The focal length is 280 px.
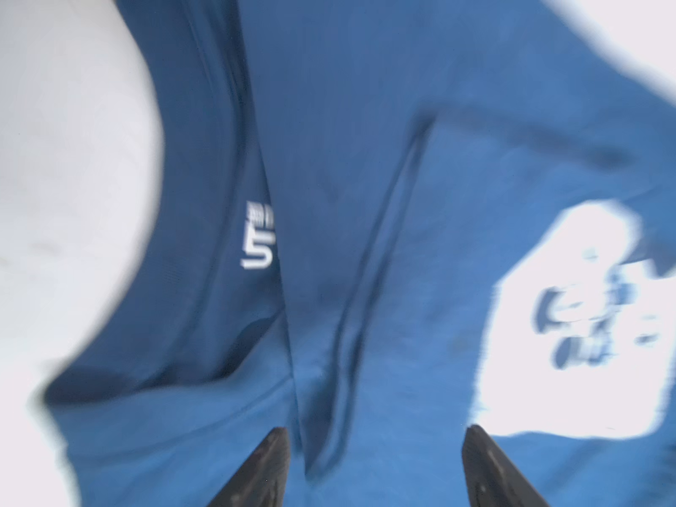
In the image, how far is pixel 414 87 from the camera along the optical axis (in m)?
0.135

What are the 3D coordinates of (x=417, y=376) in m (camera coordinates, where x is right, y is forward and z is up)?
(0.044, 0.151, -0.063)

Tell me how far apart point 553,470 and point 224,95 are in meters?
0.299

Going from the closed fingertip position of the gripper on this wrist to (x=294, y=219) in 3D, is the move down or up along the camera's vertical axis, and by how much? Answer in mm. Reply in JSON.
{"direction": "up", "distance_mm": 69}

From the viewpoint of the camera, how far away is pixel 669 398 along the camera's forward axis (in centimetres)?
22.0

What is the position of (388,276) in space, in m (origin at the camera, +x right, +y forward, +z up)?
(0.026, 0.143, -0.011)

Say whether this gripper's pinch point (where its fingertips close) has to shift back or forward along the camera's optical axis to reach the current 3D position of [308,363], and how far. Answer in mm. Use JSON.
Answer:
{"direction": "forward", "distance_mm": 51}

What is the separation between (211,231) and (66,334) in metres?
0.066

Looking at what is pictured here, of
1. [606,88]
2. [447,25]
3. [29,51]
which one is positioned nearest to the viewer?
[29,51]

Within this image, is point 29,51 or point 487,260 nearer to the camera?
point 29,51

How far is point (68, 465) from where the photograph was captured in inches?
4.82

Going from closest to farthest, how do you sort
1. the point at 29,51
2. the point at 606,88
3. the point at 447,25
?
the point at 29,51, the point at 447,25, the point at 606,88

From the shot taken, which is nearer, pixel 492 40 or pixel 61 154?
pixel 61 154

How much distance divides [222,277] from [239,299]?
0.012 meters

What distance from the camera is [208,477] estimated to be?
14.0 centimetres

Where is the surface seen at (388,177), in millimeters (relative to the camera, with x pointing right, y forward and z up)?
(25, 137, 34)

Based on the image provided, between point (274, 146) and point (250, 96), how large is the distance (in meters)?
0.020

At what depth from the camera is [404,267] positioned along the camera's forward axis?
14.3 cm

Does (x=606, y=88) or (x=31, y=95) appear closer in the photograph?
(x=31, y=95)

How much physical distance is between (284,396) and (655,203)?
268mm

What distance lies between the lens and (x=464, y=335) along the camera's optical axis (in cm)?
15.4

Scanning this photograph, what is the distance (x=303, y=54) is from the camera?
0.412ft

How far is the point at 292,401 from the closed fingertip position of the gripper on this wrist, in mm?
61

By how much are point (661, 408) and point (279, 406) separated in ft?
1.036

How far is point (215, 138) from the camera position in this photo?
0.123 m

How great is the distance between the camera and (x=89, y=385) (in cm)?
12.1

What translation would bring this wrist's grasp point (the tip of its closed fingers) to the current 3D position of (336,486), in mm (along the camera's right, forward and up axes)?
(-6, 61, -67)
